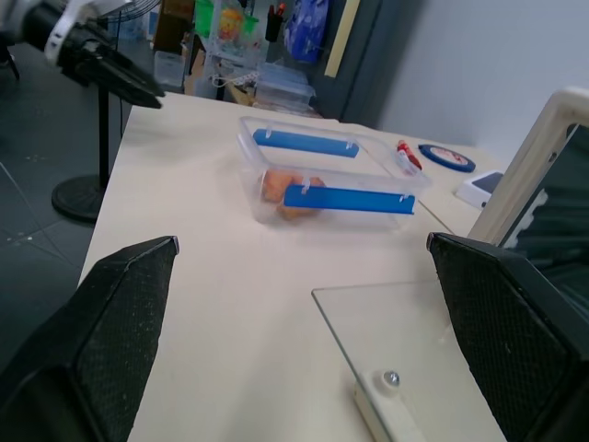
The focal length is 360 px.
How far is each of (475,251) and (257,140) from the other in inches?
14.25

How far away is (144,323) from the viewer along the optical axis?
3.01 inches

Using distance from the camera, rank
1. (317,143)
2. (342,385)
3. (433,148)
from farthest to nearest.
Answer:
1. (433,148)
2. (317,143)
3. (342,385)

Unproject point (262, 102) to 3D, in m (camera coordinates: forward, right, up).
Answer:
(1.153, -0.084, 0.370)

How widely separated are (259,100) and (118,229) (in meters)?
0.943

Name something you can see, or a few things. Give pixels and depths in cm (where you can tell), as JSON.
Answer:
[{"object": "door", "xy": [414, 341]}, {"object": "container", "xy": [327, 180], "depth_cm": 33.3}]

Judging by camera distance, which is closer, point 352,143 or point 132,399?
point 132,399

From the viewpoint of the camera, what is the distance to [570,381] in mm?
55

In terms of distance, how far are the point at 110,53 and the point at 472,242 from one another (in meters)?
0.417

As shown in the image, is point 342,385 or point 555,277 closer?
point 342,385

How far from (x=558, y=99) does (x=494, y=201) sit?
79mm

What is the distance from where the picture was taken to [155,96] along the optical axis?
413mm

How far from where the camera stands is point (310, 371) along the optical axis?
224mm

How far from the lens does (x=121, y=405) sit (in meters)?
0.065

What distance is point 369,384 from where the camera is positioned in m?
0.207

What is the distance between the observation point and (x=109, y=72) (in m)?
0.377

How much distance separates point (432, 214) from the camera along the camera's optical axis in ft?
1.587

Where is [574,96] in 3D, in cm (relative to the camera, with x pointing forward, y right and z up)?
(22.6, 17.9, 7.7)
